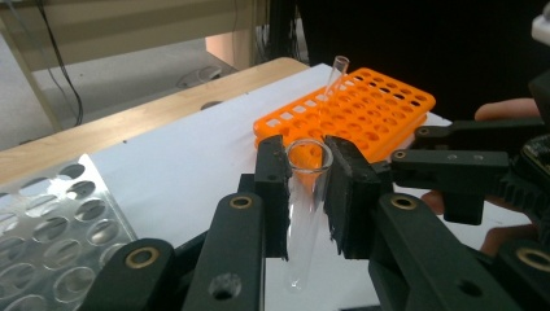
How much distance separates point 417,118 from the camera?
14.05 inches

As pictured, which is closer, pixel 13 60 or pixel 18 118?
pixel 18 118

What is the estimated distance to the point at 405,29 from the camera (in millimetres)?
1003

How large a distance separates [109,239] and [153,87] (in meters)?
1.85

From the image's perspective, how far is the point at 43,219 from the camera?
183 mm

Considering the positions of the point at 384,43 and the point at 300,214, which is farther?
the point at 384,43

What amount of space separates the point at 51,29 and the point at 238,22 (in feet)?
2.96

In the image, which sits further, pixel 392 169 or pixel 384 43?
pixel 384 43

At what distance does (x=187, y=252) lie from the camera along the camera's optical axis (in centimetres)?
7.0

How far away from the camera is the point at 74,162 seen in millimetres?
223

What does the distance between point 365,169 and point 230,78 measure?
1.628 ft

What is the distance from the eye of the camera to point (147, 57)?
2.17 metres

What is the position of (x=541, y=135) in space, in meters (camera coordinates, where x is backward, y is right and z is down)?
(-0.123, 0.117, -0.009)

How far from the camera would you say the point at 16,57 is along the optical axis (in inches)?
44.38

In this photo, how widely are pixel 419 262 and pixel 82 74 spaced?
2363 mm

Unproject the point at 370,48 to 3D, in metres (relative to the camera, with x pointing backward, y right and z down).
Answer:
(-1.159, 0.395, -0.443)

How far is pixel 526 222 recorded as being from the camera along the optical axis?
0.968ft
